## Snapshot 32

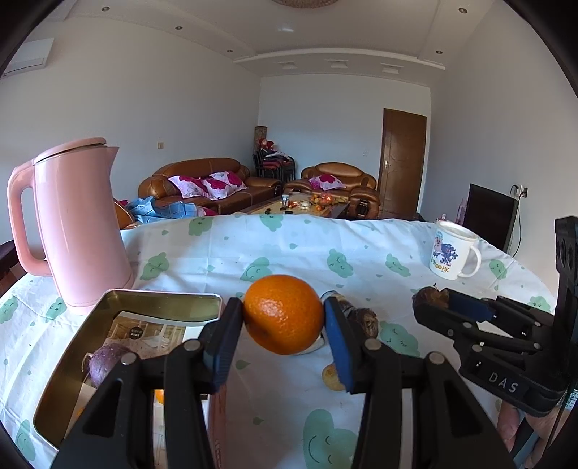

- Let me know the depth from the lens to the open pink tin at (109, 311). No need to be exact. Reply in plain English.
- Its depth is about 19 centimeters.
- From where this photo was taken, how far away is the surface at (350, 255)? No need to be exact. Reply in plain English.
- Estimated at 40 centimeters.
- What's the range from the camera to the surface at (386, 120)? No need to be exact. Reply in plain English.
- It's about 339 centimeters away.
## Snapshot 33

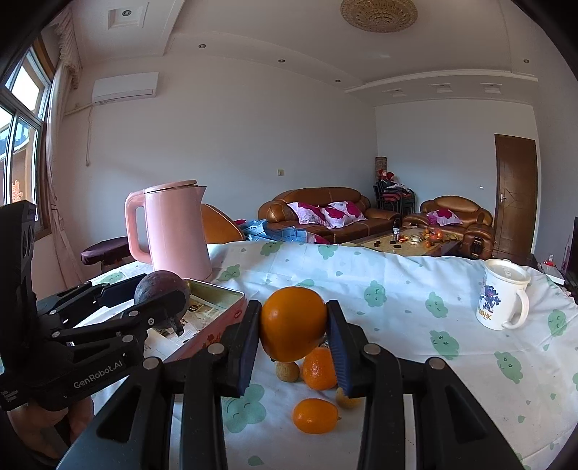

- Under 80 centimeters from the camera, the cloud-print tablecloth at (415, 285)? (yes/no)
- yes
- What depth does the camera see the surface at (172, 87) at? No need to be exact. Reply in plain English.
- It's roughly 183 centimeters from the lens.
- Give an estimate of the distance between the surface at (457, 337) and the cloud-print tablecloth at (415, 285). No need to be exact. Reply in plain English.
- They're about 15 centimeters apart.
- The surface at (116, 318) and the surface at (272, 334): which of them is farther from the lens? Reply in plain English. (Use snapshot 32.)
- The surface at (116, 318) lies farther out.
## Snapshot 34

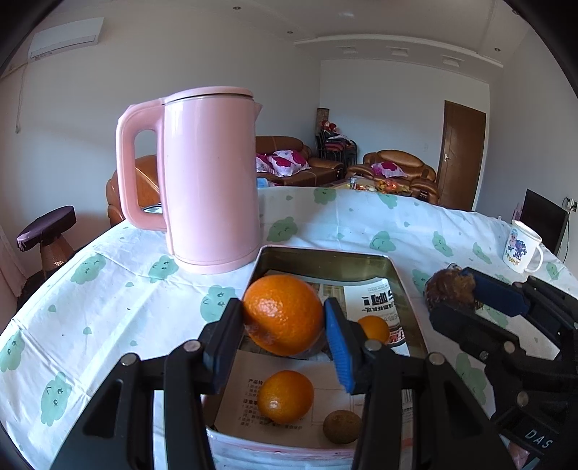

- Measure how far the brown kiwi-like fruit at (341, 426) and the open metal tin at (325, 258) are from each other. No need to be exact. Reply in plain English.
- Straight line: 18 centimeters.
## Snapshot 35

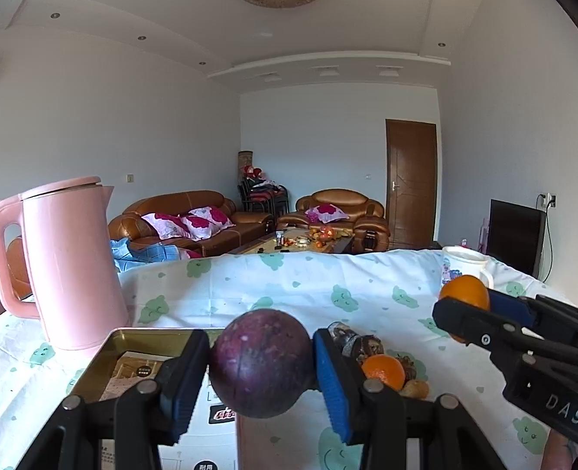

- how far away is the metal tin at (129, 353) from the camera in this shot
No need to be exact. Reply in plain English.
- 25 centimeters, roughly.
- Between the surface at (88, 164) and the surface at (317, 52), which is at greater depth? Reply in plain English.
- The surface at (317, 52) is further away.
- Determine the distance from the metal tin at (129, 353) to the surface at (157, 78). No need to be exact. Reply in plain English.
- About 364 centimeters, straight-line.
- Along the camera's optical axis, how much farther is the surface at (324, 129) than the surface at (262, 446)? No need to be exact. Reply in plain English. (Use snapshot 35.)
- 412 centimeters behind.
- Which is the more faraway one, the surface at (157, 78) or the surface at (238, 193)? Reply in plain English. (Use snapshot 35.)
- The surface at (238, 193) is the farther one.
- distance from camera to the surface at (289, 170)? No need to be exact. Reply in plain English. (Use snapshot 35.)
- Around 457 centimeters.
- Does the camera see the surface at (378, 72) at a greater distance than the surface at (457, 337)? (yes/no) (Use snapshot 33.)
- yes
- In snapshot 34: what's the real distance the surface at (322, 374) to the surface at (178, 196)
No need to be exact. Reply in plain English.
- roughly 24 centimeters
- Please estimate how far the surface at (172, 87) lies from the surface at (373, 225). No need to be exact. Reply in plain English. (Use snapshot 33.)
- Just about 320 centimeters.
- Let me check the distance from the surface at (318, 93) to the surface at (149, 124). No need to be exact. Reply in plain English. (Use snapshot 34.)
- approx 494 centimeters
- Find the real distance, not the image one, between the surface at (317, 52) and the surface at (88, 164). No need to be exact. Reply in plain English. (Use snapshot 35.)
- That's roughly 330 centimeters.
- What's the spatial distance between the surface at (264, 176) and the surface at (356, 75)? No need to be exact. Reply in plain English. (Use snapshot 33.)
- They're about 245 centimeters apart.
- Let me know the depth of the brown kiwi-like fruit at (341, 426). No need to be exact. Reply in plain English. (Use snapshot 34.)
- About 10 centimeters from the camera.
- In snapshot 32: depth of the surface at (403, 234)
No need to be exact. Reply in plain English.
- Estimated at 43 centimeters.
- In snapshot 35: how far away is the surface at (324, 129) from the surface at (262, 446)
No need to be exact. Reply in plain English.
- Approximately 462 centimeters.
